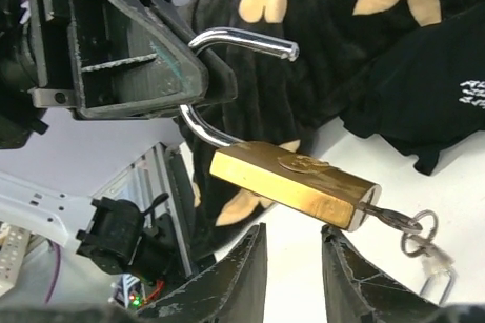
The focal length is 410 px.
Input: The small lock seen at column 328, row 204 closer than 40 mm to the fingertips?
Output: Yes
Input: Measure the gap from the fingertips to the black cloth seen at column 445, row 84. I need it in mm. Leave out the unit.
Output: 359
